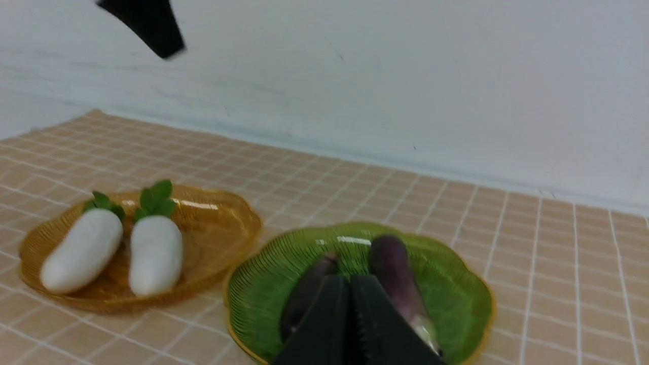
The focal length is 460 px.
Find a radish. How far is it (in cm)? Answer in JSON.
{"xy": [77, 260], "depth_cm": 45.5}
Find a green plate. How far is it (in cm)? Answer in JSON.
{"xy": [456, 294], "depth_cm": 45.8}
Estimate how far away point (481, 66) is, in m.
0.670
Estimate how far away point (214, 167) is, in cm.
80.1
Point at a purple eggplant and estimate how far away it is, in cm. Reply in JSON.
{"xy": [391, 269], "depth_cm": 45.6}
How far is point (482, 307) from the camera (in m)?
0.418
